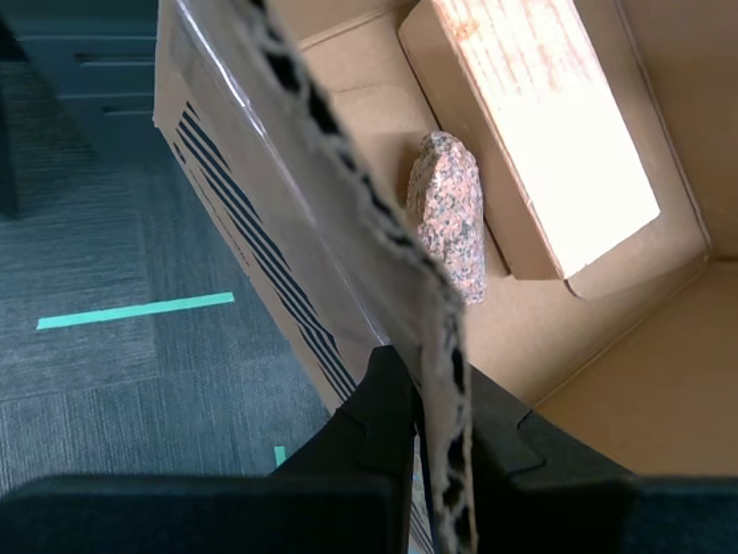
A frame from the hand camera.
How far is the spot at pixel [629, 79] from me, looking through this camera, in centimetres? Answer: ~26.5 centimetres
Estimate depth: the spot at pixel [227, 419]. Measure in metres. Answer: ~0.896 metres
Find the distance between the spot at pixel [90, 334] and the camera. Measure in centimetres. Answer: ~81.2 centimetres
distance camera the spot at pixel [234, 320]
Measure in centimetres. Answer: ~90.7 centimetres
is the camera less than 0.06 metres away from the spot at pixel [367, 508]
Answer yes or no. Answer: Yes
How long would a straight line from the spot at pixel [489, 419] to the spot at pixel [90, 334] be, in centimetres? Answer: ~87.3 centimetres
